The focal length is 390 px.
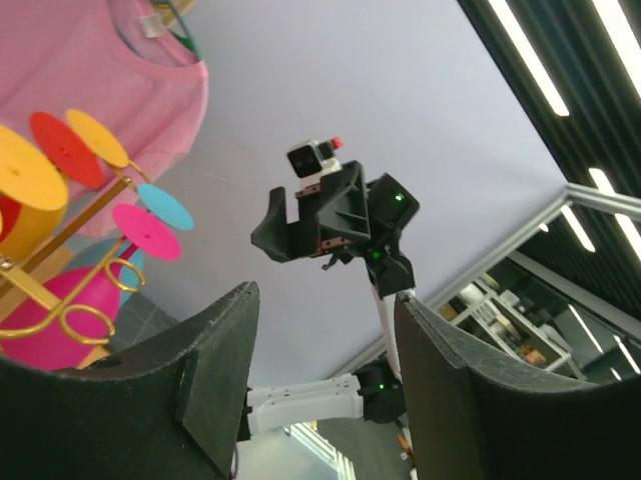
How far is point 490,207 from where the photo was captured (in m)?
0.924

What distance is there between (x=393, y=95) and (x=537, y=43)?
230.3 centimetres

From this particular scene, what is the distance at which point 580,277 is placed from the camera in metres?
4.289

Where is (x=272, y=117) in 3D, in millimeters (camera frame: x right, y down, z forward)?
(-111, -261, 808)

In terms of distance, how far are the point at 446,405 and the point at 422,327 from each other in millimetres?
24

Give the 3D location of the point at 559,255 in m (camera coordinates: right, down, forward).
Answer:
(2.640, 0.135, 4.398)

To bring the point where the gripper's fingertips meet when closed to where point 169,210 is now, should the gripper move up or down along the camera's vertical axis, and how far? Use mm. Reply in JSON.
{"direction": "up", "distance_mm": 57}

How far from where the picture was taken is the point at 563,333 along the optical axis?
4.047 meters

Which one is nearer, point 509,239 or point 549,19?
point 509,239

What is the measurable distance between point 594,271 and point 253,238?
448.4 centimetres

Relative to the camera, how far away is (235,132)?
809 millimetres

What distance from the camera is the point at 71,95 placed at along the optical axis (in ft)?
1.945

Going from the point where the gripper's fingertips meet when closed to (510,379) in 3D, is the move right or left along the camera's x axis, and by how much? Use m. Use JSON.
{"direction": "right", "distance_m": 0.031}

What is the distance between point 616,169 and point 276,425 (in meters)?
3.041

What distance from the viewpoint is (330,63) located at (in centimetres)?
78.6

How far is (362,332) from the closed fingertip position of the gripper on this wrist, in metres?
0.871

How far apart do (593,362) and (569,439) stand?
4663mm

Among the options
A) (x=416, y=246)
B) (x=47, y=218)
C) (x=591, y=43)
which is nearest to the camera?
(x=47, y=218)

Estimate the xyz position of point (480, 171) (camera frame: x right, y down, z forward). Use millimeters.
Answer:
(352, -166, 894)

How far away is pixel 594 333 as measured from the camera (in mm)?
3874

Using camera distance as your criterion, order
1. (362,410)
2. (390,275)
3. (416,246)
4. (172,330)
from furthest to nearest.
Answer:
(416,246) > (362,410) > (390,275) > (172,330)

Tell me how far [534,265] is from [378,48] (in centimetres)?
467.3

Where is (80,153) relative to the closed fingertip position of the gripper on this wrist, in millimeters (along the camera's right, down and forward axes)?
(-230, -103, 213)

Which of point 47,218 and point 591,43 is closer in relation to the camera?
point 47,218

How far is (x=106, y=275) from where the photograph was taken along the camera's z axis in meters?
0.292

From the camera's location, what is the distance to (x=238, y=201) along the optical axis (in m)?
0.855

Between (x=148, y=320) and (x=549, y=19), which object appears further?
(x=549, y=19)
